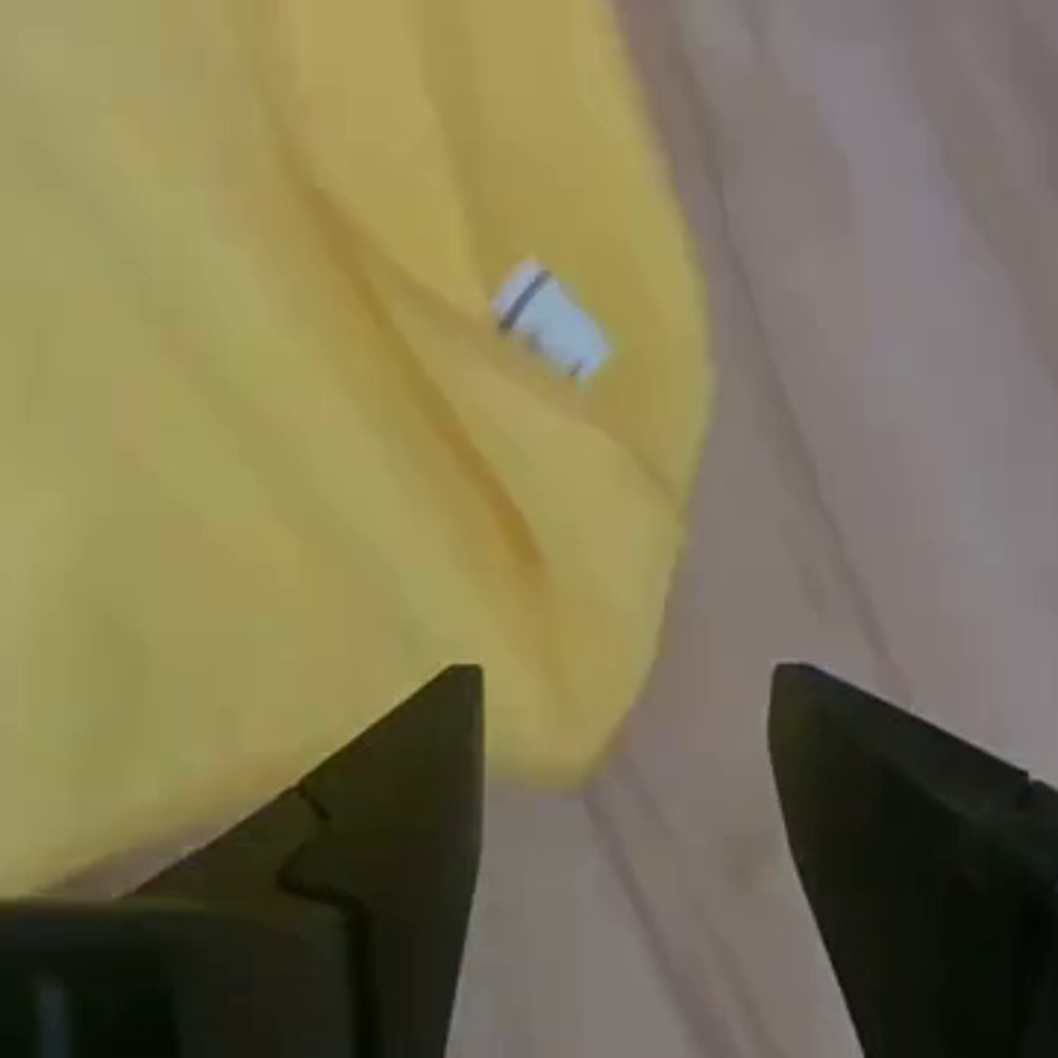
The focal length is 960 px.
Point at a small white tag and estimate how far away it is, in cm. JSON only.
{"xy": [539, 312], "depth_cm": 19.1}
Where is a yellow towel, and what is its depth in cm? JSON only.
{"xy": [145, 474], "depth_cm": 18.1}
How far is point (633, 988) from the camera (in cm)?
19.6
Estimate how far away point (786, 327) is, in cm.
20.0
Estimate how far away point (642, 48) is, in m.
0.20
